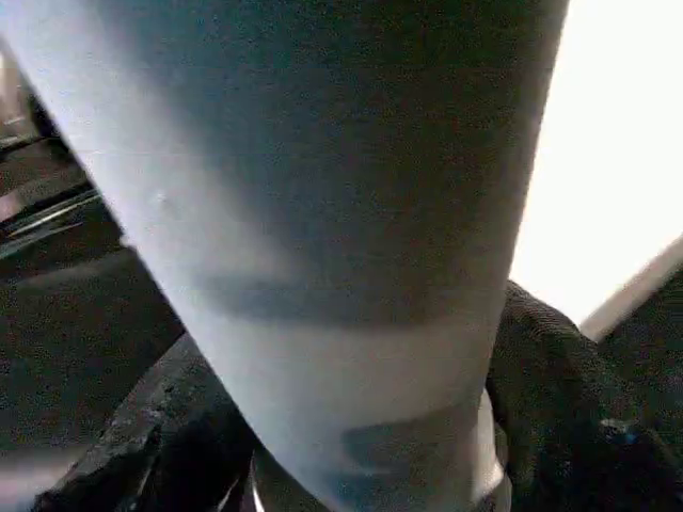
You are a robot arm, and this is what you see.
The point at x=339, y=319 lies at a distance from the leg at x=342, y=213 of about 1.5 cm.
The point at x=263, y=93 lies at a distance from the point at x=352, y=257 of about 2.0 cm.
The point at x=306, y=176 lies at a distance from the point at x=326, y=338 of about 2.3 cm.
